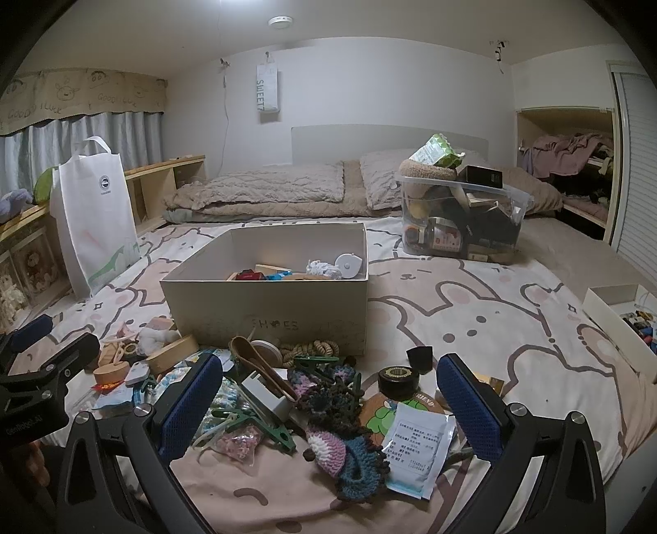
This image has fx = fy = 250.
Query: Give me the range from the camera to pixel <490, 166>.
(A) 1.01m (B) 2.17m
Result: A
Query: Along the viewing direction, how far away is pixel <330, 323>?
(A) 0.55m (B) 0.31m
Result: B
Query: what is distance of pixel <452, 173> to the camera
(A) 0.52m (B) 0.13m (C) 0.26m
Result: A
Query: I'm checking: pixel <282, 207> further than 0.4m from the camera?
(A) Yes (B) No
Result: A
Query: How far away does pixel <175, 128> sit from the point where this was shot?
(A) 0.57m (B) 1.16m
Result: B
Query: camera to pixel <340, 88> distance pls
(A) 0.66m (B) 1.07m
Result: B
